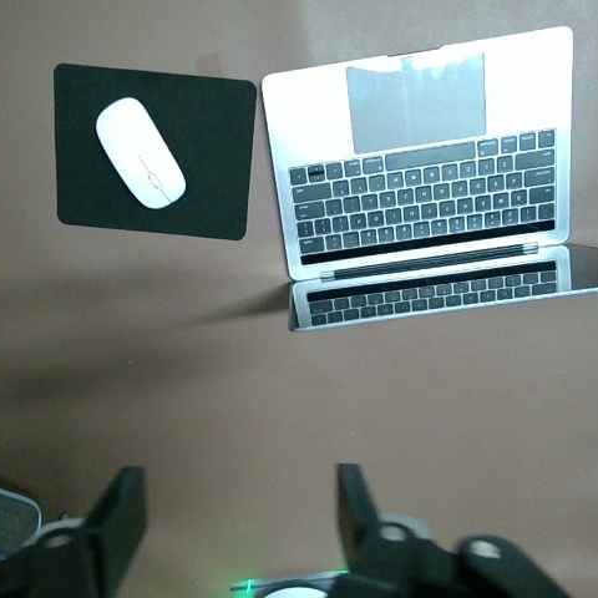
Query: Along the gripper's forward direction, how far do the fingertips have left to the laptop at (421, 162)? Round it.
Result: 0.35 meters
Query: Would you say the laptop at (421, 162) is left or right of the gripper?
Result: Right
